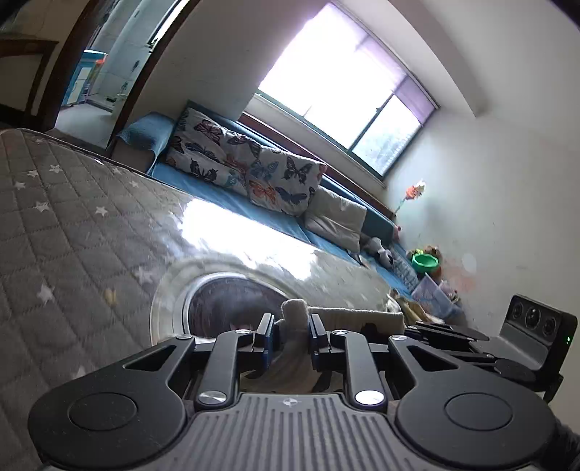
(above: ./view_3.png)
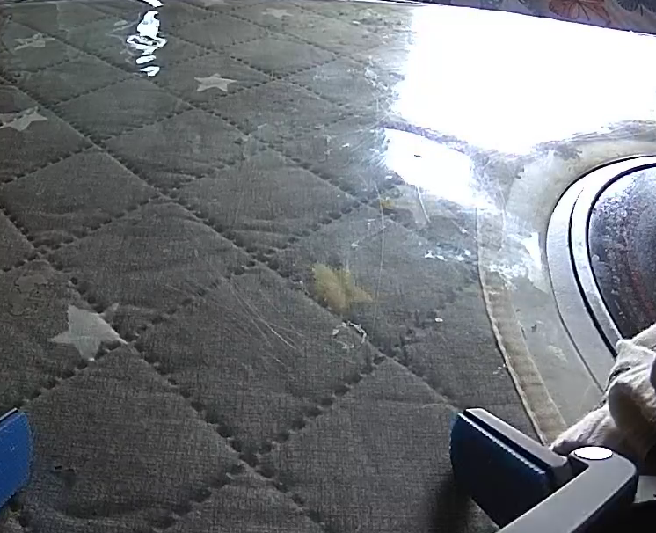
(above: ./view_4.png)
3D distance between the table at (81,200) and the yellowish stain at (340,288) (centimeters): 10
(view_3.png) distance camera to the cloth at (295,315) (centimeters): 13
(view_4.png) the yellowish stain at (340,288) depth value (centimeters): 20
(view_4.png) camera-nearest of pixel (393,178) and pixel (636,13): pixel (393,178)
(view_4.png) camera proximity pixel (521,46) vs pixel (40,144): pixel (40,144)
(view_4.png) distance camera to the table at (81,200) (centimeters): 23
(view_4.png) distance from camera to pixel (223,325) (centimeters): 18
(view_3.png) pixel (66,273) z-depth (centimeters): 21
